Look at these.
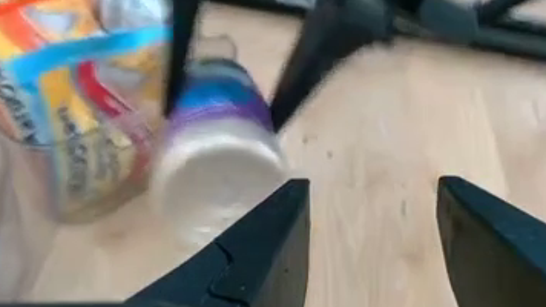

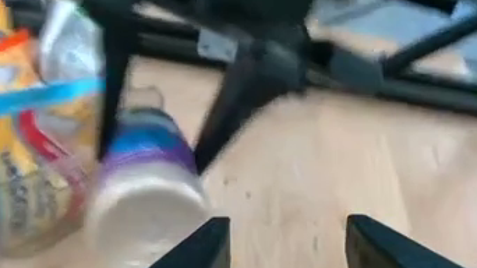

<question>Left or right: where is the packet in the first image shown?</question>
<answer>Left.</answer>
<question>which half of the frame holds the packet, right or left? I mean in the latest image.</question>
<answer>Left.</answer>
